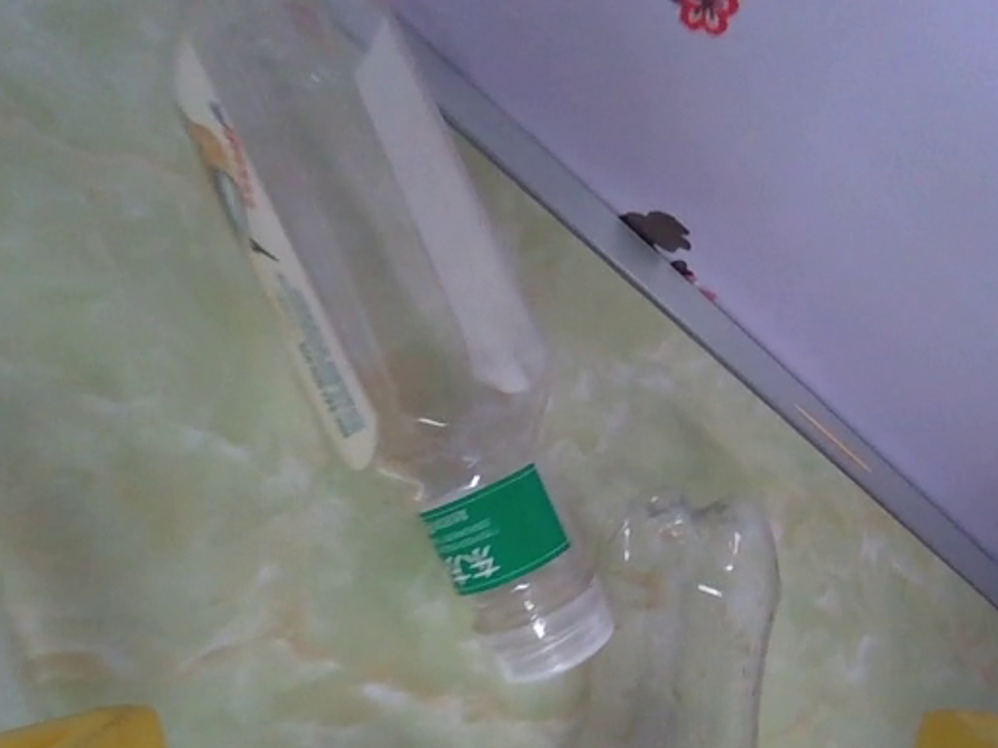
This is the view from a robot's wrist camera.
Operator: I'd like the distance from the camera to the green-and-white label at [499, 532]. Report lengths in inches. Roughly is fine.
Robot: About 8 in from the camera.
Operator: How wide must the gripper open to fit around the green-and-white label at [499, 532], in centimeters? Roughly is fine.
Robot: Close to 3 cm.
